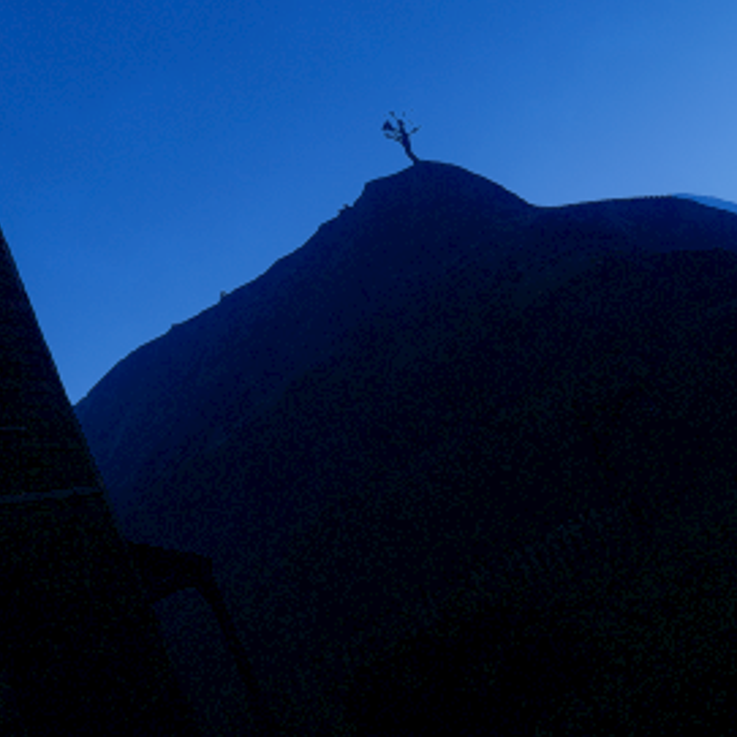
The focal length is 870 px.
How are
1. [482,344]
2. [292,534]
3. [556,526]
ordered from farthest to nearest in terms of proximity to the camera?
[482,344] > [292,534] > [556,526]

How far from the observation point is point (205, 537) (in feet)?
105

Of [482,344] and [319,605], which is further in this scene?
[482,344]

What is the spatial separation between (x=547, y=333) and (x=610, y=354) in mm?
2177

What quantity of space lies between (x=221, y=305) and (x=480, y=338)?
3266cm

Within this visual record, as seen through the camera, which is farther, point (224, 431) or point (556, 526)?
point (224, 431)

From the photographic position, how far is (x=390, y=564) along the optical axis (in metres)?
21.6

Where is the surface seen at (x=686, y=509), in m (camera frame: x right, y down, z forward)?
(6.58, 2.92, 17.84)

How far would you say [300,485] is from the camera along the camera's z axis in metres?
29.9

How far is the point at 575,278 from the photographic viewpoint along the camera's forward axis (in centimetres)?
2741

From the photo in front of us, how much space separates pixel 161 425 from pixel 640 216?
1079 inches

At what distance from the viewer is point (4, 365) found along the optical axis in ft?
38.9

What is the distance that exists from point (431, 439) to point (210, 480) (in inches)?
398

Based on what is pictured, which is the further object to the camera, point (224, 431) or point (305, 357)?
point (305, 357)

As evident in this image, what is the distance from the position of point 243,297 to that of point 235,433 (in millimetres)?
21668

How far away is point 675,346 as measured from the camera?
2221cm

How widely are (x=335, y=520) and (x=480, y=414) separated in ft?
17.8

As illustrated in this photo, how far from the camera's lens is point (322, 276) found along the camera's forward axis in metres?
50.2

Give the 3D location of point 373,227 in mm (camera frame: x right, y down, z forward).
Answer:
(351, -8231, 50216)

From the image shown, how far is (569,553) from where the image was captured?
1878 cm

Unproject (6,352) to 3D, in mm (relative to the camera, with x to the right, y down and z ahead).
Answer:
(-4793, -246, 12084)

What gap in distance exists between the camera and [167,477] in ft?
122

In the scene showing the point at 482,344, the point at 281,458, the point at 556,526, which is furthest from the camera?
the point at 281,458
